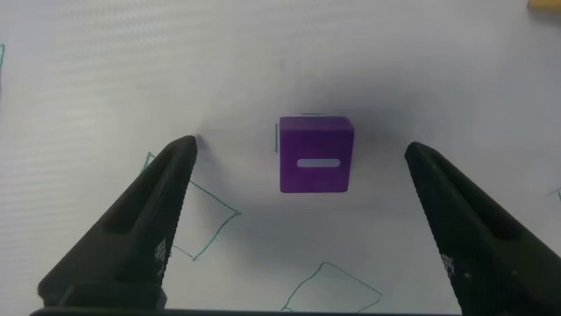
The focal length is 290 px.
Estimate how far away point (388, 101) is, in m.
0.121
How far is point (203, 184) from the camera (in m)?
0.139
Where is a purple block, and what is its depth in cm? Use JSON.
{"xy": [316, 136], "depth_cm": 11.1}
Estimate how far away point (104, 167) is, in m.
0.134
